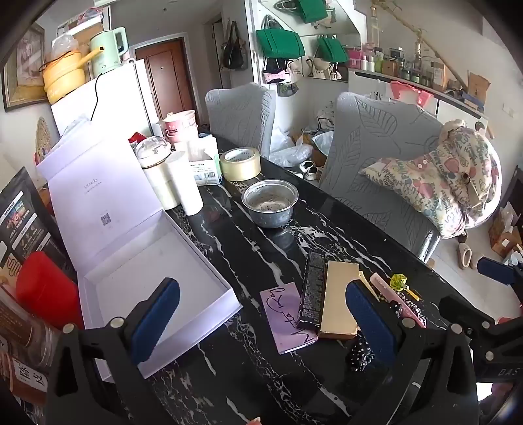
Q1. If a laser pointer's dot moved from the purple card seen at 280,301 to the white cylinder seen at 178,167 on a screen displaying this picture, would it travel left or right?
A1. Left

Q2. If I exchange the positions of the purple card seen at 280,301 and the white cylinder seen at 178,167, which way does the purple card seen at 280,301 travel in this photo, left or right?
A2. Left

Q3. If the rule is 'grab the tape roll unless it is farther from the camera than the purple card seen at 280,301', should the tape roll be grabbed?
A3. No

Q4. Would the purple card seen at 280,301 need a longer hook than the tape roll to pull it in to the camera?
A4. No

